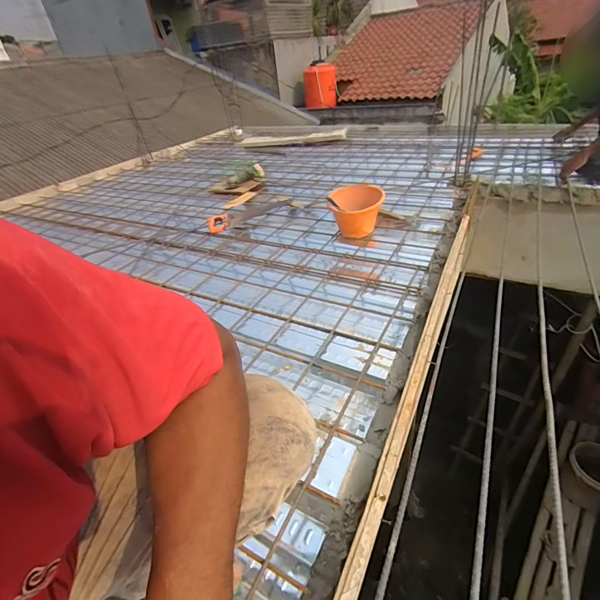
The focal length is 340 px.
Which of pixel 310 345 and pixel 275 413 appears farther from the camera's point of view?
pixel 310 345

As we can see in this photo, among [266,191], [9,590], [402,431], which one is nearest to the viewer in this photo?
[9,590]

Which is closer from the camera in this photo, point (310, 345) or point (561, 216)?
point (310, 345)

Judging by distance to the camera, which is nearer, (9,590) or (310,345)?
(9,590)

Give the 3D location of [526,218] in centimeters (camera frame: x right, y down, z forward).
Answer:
(130.1, -46.8, 195.9)

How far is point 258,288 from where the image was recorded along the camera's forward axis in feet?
4.58

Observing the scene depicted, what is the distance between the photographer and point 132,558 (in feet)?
1.15

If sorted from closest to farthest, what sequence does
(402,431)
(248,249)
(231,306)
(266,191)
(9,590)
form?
(9,590), (402,431), (231,306), (248,249), (266,191)

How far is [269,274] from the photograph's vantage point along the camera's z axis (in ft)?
4.70

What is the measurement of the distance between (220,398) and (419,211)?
5.628ft

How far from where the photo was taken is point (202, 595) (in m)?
0.23

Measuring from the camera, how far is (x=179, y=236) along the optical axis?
73.01 inches

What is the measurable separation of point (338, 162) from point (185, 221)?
1334mm

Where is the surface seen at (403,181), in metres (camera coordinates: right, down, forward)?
(0.673, -0.767, 2.212)

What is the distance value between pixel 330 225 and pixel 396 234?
34.9 centimetres

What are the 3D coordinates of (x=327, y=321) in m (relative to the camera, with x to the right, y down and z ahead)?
(0.101, 0.080, 1.242)

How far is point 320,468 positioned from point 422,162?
2.29 m

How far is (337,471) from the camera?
0.71 m

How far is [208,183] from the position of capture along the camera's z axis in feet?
8.67

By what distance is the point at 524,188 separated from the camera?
1949 millimetres

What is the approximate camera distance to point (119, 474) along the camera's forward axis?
35.6 cm

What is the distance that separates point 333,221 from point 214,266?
25.49 inches

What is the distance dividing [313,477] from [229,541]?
19.41 inches
